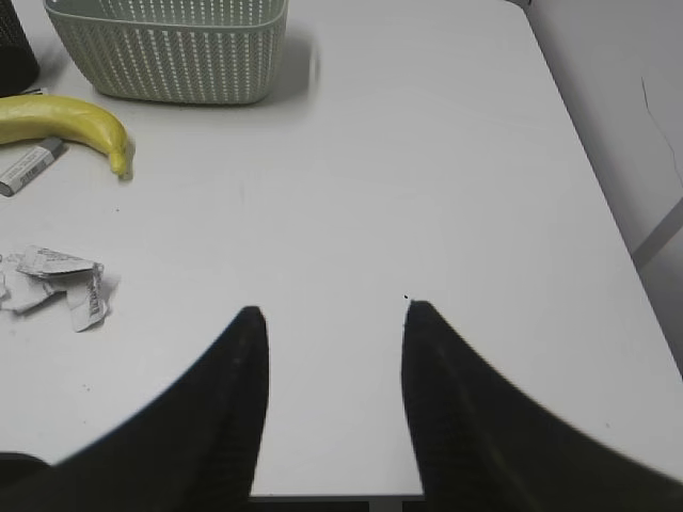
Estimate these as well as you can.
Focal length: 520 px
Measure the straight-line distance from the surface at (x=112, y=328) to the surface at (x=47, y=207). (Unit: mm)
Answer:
132 millimeters.
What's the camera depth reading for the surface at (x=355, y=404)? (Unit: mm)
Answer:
344 millimeters.
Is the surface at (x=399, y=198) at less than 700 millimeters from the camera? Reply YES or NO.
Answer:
YES.
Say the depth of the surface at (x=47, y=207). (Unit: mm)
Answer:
426 millimeters.
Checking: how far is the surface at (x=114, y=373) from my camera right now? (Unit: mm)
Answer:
346 millimeters.
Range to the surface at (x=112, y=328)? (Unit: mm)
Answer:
365 millimeters.
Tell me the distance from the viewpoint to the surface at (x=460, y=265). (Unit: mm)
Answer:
418 millimeters.
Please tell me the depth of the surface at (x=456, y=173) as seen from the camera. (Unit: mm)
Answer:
481 millimeters.
